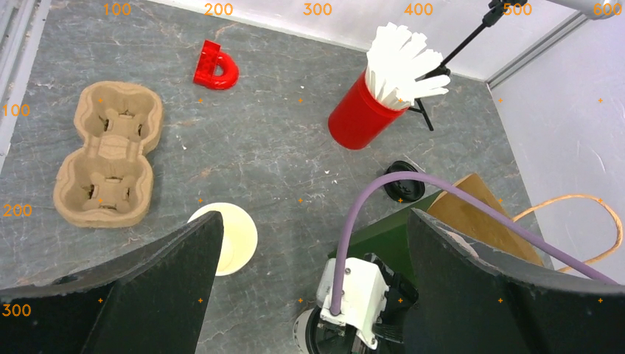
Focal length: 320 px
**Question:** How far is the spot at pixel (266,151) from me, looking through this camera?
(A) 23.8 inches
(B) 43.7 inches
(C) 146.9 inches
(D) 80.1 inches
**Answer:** A

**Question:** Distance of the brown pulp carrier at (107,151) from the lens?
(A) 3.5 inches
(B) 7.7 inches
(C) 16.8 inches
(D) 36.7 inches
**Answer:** C

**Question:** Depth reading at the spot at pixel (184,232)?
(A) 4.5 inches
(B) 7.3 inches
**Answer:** A

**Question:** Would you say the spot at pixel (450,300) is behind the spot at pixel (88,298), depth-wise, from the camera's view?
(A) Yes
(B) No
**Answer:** A

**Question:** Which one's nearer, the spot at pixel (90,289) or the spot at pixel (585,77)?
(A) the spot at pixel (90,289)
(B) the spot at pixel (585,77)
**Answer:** A

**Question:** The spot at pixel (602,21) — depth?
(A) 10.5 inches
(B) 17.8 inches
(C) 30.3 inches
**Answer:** C

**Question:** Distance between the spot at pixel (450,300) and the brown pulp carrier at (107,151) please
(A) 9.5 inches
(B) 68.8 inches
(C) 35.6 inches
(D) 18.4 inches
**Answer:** D

